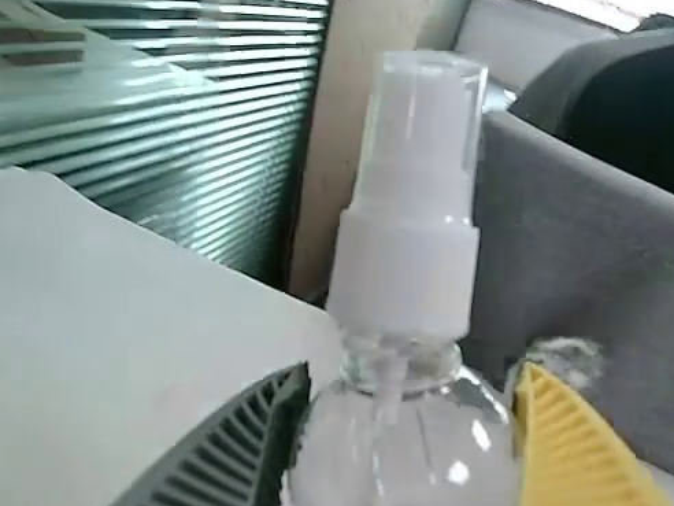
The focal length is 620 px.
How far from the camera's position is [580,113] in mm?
578

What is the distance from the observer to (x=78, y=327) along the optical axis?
17.69 inches

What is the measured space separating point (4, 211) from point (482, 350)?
43.9 cm

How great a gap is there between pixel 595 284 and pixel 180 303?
1.092 feet

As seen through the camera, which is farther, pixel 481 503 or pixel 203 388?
pixel 203 388

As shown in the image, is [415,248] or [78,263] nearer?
[415,248]

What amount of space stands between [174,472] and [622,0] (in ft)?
7.827

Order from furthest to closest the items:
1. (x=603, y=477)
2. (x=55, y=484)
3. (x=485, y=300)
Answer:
(x=485, y=300), (x=55, y=484), (x=603, y=477)

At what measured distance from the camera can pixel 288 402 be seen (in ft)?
0.457

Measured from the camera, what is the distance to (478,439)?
12.7 centimetres

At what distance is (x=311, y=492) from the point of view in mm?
130

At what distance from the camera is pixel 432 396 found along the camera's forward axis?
0.130 meters

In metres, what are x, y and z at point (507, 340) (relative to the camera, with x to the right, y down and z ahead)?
(0.151, 0.077, 0.539)

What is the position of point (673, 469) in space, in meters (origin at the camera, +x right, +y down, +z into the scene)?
(0.269, 0.173, 0.482)

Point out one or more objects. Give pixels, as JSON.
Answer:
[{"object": "clear bottle", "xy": [399, 466]}]

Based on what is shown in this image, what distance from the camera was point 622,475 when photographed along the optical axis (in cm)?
10.8

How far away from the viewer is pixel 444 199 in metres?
0.128

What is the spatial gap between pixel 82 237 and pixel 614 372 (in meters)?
0.460
